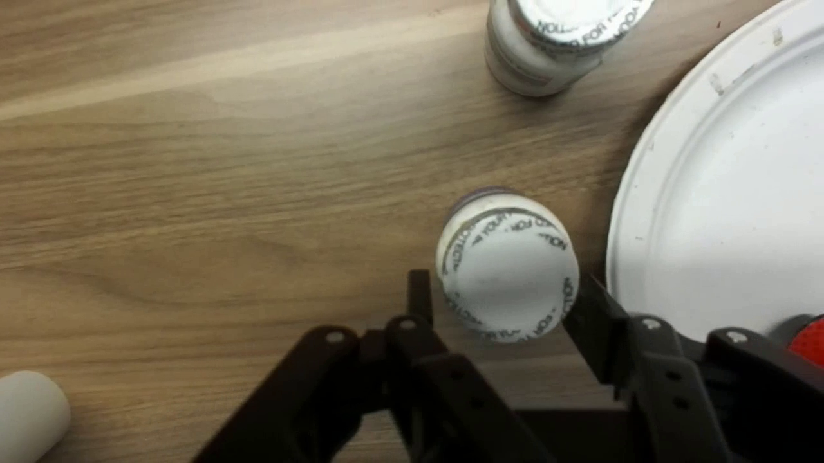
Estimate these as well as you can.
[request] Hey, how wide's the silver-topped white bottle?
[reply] 4.6 cm.
